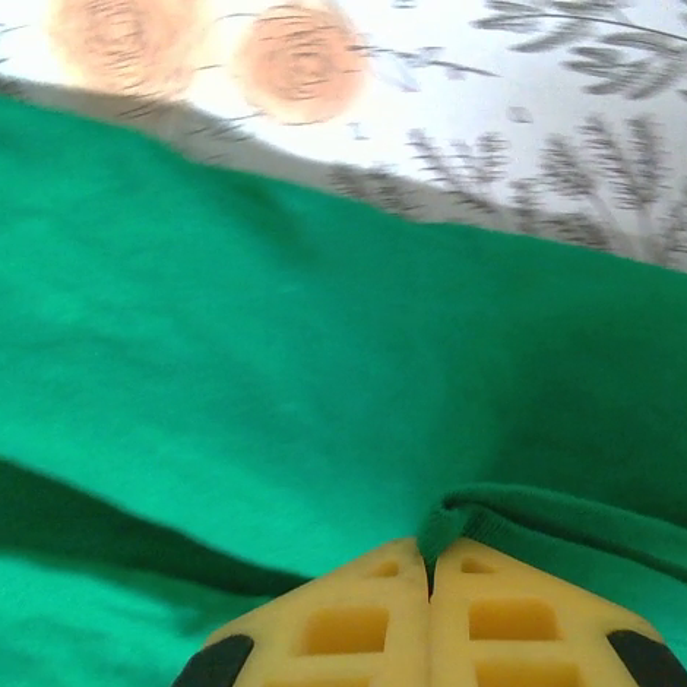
The side offset from the fingertips to the green cloth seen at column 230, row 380 works out to 4 centimeters to the left.
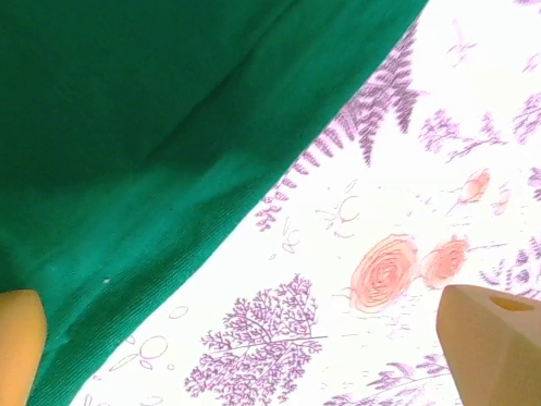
The side offset from the fingertips to the limp dark green cloth t-shirt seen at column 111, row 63 works out to 3 centimeters to the left.
